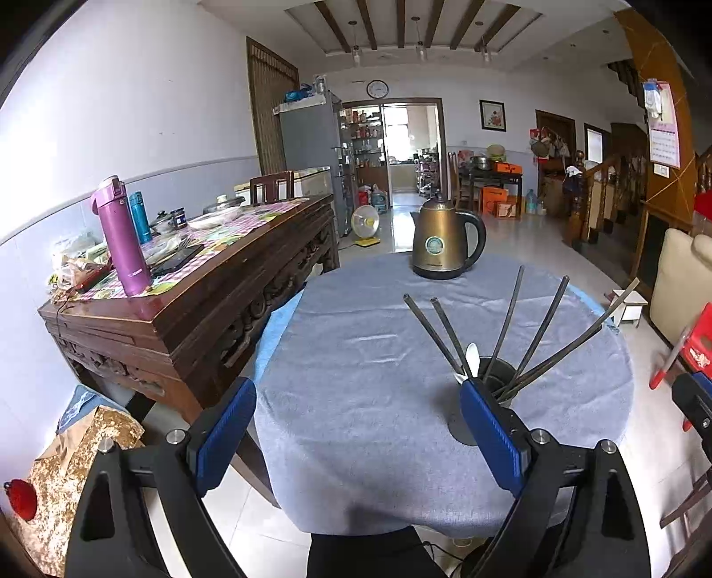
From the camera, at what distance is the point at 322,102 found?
7.933ft

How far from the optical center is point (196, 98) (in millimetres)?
1294

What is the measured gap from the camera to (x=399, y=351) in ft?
1.678

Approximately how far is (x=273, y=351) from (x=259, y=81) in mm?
3039

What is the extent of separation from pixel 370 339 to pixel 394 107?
16.386 feet

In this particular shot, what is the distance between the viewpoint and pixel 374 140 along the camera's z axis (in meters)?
4.195

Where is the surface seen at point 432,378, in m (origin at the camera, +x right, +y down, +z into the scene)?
(0.131, 0.123, 0.439)

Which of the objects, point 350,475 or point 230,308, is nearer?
point 350,475

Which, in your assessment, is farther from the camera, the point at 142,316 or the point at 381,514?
the point at 142,316

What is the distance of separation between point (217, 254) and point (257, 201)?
1.324 m

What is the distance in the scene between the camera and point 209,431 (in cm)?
7.6

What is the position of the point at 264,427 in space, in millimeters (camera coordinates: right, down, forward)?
(-145, 194, 387)

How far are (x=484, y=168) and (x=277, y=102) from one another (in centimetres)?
302.7

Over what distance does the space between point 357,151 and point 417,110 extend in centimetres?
136.6

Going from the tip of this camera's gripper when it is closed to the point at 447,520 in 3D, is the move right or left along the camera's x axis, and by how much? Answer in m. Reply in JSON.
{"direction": "right", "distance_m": 0.108}

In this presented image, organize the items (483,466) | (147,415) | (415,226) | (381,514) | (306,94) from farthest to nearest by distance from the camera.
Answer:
(306,94), (147,415), (415,226), (483,466), (381,514)

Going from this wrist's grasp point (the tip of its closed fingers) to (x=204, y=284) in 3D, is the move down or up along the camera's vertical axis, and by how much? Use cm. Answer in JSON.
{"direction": "up", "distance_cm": 7.0}

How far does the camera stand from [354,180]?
12.429ft

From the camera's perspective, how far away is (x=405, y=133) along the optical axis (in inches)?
166.38

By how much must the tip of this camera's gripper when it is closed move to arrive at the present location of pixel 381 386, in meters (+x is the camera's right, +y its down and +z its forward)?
(0.043, 0.100, 0.307)

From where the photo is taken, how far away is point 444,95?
11.387 ft

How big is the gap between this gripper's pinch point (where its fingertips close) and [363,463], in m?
0.257

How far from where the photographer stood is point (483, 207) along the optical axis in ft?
13.056

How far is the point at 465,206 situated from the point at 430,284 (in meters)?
4.197

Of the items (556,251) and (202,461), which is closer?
(202,461)

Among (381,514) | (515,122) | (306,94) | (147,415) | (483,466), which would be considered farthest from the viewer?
(515,122)

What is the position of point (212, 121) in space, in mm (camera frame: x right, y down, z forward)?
(-1105, -1416, 1533)
